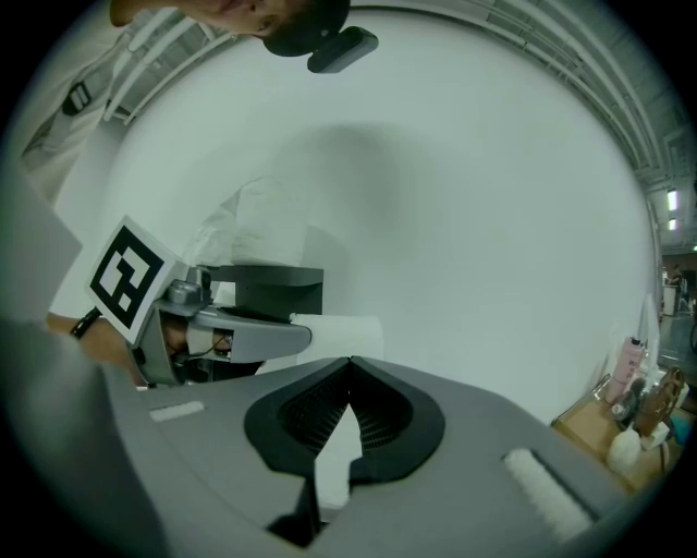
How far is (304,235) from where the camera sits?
0.203m

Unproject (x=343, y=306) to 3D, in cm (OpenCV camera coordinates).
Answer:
(-1.2, 4.7, 25.4)

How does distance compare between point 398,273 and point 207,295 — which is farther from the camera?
point 398,273

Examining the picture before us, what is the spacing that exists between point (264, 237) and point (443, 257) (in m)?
0.250

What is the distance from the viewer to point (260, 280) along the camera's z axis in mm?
167

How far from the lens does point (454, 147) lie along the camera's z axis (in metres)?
0.230

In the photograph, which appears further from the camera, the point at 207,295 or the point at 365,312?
the point at 365,312

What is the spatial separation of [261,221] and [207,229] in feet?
0.358

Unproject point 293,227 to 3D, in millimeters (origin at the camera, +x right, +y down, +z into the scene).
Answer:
(-65, -56, 175)

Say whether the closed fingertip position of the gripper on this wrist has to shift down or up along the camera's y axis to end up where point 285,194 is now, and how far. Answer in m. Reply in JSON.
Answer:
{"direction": "up", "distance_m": 0.146}

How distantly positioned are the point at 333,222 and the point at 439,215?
17.2 centimetres

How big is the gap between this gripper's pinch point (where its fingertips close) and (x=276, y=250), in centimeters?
12.0

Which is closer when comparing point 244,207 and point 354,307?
point 244,207

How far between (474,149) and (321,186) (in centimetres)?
30.5

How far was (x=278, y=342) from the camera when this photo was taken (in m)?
0.132

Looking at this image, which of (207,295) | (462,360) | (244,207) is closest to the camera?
(207,295)

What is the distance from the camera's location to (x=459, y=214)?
0.767 feet

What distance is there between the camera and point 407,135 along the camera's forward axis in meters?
0.238

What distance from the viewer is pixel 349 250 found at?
0.251 metres

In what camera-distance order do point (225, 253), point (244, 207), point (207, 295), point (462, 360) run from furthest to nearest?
point (462, 360), point (225, 253), point (244, 207), point (207, 295)

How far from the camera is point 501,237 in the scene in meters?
0.225

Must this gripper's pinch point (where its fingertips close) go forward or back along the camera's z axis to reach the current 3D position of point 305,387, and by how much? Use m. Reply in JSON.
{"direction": "back", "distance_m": 0.038}

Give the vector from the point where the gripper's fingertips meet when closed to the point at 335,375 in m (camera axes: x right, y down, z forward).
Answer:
(-0.002, 0.006, -0.016)

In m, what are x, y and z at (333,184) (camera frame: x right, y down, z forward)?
(-0.029, -0.154, 0.251)

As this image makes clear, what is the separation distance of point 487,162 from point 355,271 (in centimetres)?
33.4

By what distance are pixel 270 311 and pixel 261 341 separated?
0.155 m

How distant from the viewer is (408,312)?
0.245 metres
